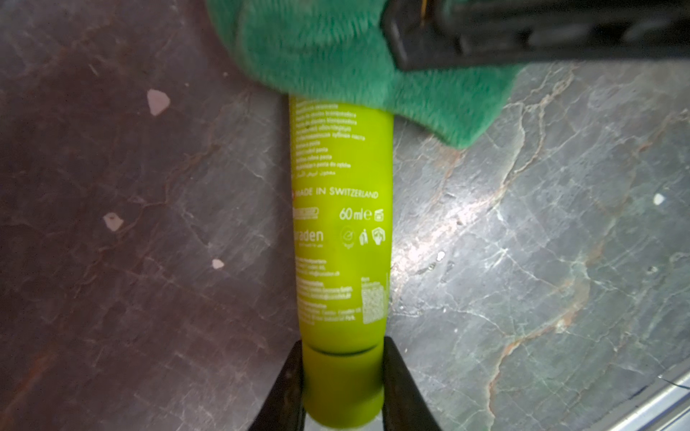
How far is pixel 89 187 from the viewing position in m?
0.096

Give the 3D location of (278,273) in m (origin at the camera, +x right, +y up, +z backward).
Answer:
(-0.027, -0.024, -0.104)

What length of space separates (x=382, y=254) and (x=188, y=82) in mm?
95

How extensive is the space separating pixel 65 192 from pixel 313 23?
0.371 feet

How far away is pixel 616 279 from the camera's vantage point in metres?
0.113

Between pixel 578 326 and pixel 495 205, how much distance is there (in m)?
0.071

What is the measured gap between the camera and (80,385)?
0.106 meters

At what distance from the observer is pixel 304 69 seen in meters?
0.073

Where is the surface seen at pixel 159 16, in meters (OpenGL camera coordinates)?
(-0.068, 0.069, -0.089)

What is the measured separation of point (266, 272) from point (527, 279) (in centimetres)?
11.7

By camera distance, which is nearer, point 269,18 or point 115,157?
point 269,18

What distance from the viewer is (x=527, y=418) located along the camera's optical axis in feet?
0.393

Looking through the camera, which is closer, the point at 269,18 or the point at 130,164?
the point at 269,18

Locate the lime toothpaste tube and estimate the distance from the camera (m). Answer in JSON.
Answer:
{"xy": [342, 224], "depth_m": 0.073}

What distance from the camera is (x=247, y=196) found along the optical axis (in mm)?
99

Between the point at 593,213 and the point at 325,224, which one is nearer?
the point at 325,224

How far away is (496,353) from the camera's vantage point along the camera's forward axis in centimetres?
11.4

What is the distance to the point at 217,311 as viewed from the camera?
105 millimetres
